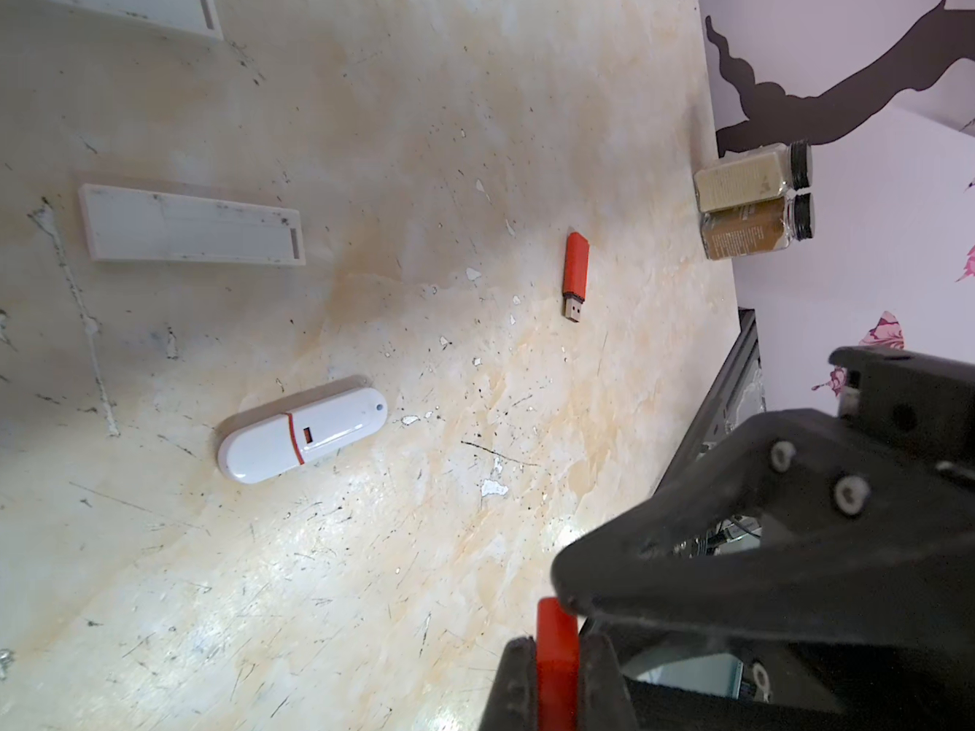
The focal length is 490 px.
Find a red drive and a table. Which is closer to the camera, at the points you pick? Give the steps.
Red drive: pixel (577, 276), depth ~ 31.9 cm
Table: pixel (224, 655), depth ~ 15.6 cm
Depths: 15.6 < 31.9
Closer: table
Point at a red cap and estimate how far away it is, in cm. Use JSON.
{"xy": [556, 684], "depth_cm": 8.5}
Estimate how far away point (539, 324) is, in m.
0.294
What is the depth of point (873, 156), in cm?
56.9
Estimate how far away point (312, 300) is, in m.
0.179
